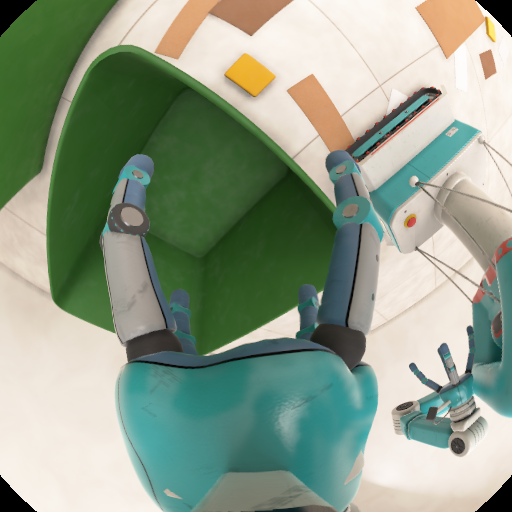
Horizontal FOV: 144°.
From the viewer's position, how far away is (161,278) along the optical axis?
0.58 metres

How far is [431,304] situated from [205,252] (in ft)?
6.61

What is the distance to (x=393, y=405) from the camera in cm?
119.8

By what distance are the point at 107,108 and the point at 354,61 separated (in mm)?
589

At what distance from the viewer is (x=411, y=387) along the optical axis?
116.8 centimetres

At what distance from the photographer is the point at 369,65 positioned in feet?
1.05

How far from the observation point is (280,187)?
0.56 metres

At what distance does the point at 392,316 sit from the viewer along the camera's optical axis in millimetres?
1612

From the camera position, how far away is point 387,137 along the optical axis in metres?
0.40

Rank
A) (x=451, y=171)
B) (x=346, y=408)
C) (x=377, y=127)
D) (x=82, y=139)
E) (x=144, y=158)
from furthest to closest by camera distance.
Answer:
(x=377, y=127), (x=451, y=171), (x=82, y=139), (x=144, y=158), (x=346, y=408)

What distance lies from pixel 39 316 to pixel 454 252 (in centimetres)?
290.1

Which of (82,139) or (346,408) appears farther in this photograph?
(82,139)

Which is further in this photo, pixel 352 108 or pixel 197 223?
pixel 197 223

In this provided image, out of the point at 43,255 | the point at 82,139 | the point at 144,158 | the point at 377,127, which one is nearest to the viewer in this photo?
the point at 144,158

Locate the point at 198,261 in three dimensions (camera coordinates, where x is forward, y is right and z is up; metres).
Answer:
(0.735, -0.214, -0.020)

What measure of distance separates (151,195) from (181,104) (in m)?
0.29

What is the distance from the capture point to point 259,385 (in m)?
0.03

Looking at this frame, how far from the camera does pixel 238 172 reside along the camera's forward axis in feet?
1.77

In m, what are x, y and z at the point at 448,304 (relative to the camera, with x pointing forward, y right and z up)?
(1.236, 1.777, -0.448)

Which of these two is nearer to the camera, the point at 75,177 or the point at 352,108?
the point at 75,177

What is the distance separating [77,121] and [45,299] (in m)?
1.41

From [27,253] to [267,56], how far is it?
1.35m

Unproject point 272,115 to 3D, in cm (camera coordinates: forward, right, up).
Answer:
(44.0, 4.3, 36.6)
